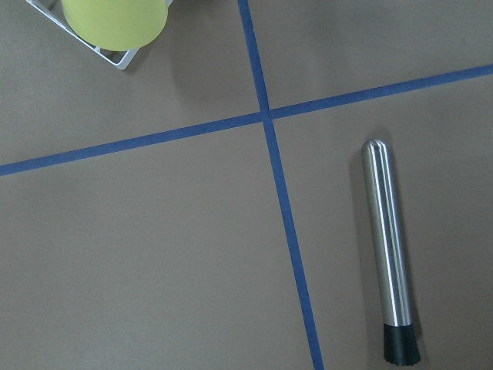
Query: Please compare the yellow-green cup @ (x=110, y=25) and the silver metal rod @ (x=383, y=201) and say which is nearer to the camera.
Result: the yellow-green cup
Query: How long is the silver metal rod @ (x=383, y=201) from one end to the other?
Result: approximately 17.6 cm
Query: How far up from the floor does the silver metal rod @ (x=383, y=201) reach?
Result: approximately 2.0 cm
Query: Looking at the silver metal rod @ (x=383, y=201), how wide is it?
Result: approximately 2.4 cm
